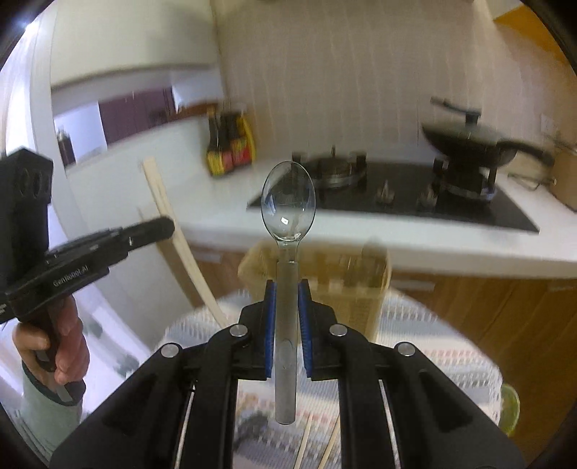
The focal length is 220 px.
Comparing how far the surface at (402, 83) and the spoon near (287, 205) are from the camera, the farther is the surface at (402, 83).
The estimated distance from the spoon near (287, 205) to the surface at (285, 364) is 97 mm.
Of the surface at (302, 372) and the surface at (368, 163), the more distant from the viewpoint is the surface at (368, 163).
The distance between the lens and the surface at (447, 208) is 387 mm.
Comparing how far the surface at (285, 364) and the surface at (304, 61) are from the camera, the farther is the surface at (304, 61).
